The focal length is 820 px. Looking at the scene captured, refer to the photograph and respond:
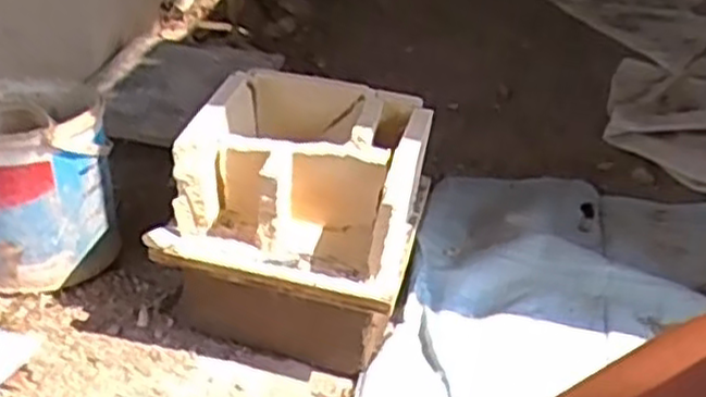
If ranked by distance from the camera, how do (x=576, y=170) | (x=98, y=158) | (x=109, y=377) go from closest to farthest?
(x=109, y=377), (x=98, y=158), (x=576, y=170)

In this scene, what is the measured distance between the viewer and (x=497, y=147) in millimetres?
1232

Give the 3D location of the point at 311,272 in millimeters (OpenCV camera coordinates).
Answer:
(-39, 69, 765)

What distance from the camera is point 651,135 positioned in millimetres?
1283

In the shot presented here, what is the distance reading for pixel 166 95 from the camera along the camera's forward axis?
117.6cm

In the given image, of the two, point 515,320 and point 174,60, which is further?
point 174,60

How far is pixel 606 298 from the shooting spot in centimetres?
93.4

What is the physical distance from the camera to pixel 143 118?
3.780ft

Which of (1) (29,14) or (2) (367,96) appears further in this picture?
(1) (29,14)

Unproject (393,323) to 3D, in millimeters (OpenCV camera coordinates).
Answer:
(43, 133, 868)

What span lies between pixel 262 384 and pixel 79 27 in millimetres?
690

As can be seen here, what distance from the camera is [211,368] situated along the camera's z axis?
0.810 m

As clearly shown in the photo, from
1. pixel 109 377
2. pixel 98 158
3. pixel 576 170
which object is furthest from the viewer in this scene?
pixel 576 170

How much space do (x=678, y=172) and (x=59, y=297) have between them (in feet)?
2.844

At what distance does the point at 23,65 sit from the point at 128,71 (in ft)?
0.580

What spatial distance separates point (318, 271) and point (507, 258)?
295mm

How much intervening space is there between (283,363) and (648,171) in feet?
2.203

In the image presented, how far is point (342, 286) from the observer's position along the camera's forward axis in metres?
0.758

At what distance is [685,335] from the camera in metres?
0.407

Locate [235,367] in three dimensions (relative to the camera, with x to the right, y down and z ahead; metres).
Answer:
(-0.118, 0.169, 0.815)

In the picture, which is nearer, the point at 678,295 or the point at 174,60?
the point at 678,295

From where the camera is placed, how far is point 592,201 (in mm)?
1120

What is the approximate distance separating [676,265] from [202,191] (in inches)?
23.81
